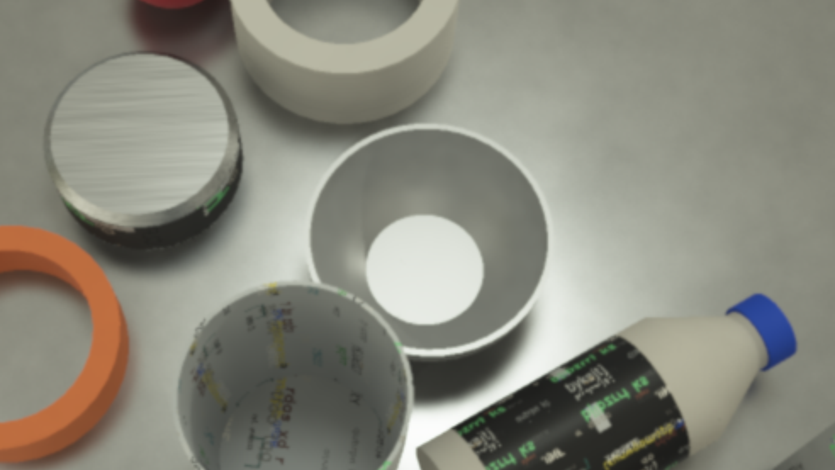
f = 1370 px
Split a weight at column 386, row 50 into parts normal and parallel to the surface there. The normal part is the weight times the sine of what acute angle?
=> 90 degrees
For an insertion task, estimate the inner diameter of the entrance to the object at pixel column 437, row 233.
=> 9.9 cm
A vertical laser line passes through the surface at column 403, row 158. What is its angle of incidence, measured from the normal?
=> 63 degrees
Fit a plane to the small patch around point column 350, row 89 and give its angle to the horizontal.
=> 90 degrees
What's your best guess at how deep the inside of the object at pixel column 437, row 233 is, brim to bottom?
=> 3.9 cm
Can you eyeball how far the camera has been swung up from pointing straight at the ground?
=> 22 degrees
